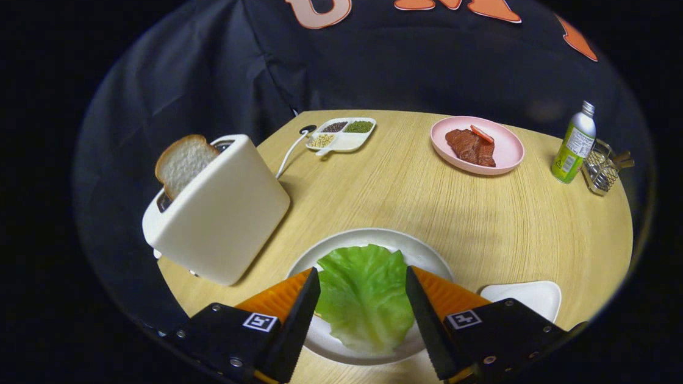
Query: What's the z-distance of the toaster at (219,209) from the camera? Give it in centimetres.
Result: 22.1 cm
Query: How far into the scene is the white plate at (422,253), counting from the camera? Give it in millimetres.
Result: 209 mm
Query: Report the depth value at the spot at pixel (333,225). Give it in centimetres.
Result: 30.7 cm
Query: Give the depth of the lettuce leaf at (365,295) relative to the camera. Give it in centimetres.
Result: 19.1 cm
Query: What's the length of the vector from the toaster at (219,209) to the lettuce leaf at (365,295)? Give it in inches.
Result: 8.2 in
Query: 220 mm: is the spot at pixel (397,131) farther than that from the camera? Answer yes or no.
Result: yes
